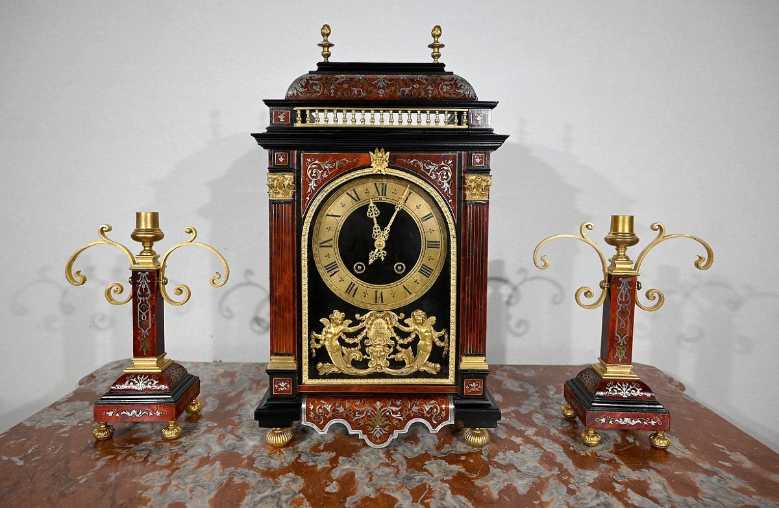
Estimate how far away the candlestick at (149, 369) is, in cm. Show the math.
Opposite edges: (146, 211), (148, 423)
Physical size ≈ 25.3 cm
Apparent size = √((148 − 146)² + (423 − 211)²) = 212 px
Focal length ≈ 600 px
Distance = focal length × physical size / apparent size = 600 × 25.3 / 212 = 71.6 cm
